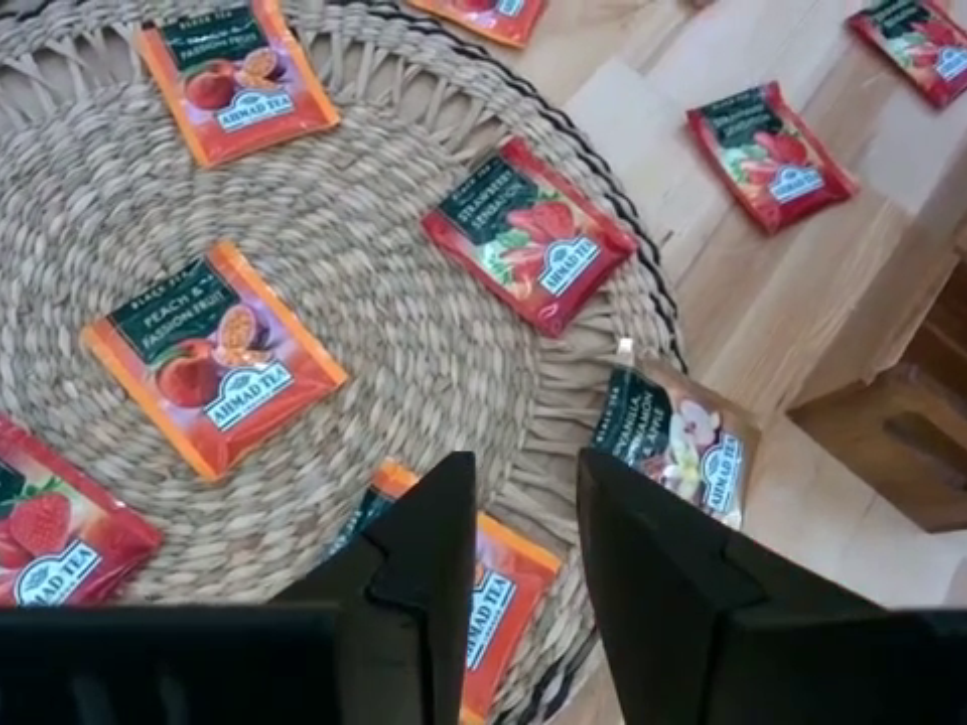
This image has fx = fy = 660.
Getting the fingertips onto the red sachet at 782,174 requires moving 14 cm to the right, 4 cm up and 24 cm forward.
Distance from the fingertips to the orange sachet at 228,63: 27 cm.
